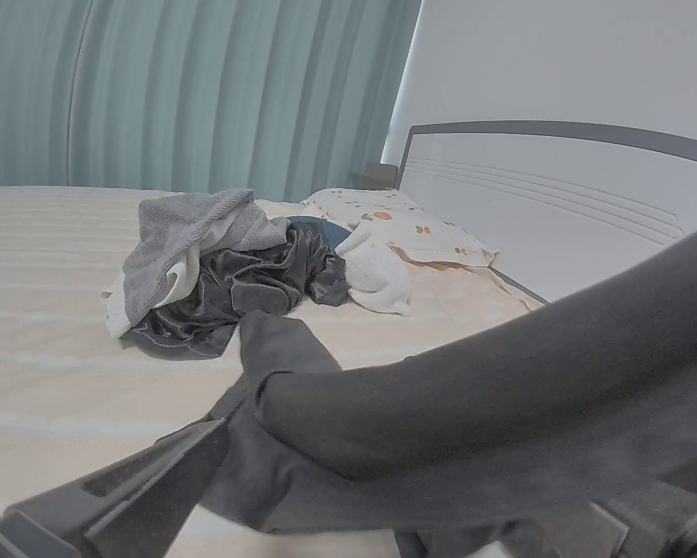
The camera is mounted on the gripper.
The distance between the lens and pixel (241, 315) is 31.7 centimeters.
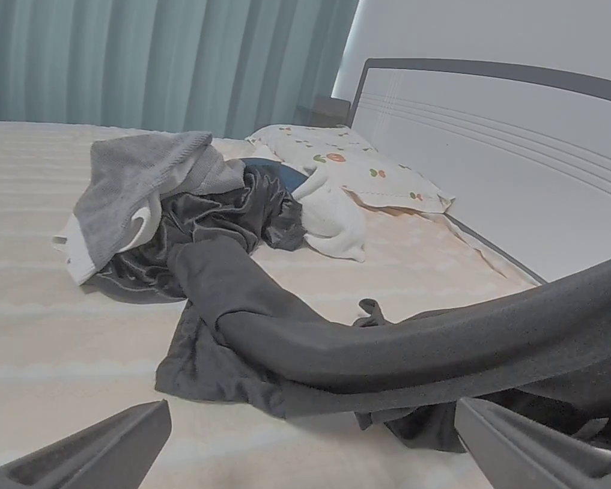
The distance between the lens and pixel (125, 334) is 24.5 centimeters.
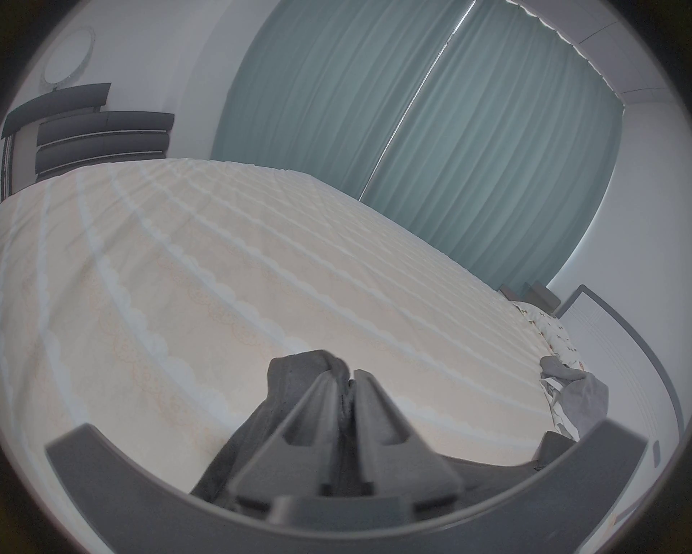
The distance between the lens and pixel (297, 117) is 115.2 centimeters.
